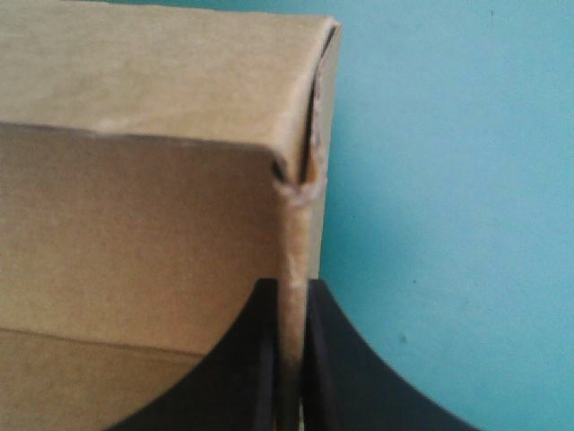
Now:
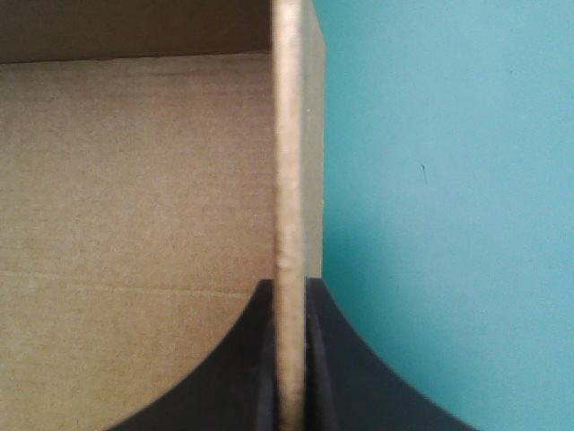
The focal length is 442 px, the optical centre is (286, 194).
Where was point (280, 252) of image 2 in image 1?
moved
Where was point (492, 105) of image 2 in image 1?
out of view
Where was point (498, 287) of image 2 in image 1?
[543, 174]
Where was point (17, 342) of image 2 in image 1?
out of view
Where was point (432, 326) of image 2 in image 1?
[456, 209]
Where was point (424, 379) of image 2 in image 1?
[434, 264]
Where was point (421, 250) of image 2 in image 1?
[463, 119]
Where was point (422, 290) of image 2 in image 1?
[454, 167]
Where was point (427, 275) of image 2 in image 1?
[464, 149]
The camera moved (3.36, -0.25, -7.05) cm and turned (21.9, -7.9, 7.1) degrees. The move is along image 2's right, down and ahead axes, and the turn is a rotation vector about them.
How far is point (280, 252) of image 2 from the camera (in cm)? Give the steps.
Same point in image 1: it moved, so can't triangulate
Depth by eye ≈ 8.0 cm
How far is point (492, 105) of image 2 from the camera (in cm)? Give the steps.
Same point in image 1: out of view, so can't triangulate
Depth by eye ≈ 29.6 cm
